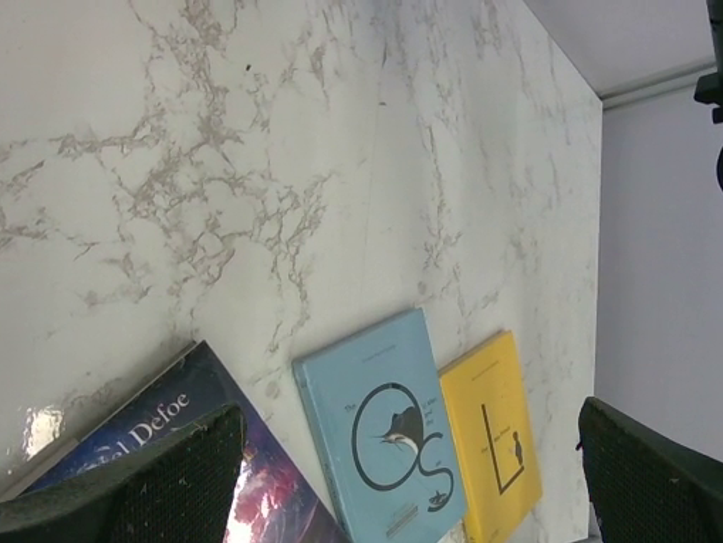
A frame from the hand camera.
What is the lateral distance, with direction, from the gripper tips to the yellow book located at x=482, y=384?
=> 7.2 cm right
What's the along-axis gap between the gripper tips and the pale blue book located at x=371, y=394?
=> 17.9 cm
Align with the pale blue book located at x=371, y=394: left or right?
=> left
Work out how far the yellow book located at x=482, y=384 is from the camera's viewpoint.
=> 58.6 cm
